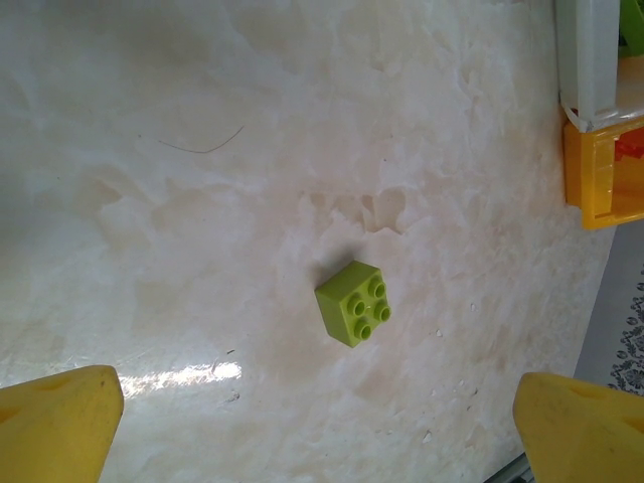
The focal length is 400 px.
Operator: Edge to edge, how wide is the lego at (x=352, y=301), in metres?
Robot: Roughly 0.038 m.
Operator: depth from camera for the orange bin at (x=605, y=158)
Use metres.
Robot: Estimated at 0.361 m.
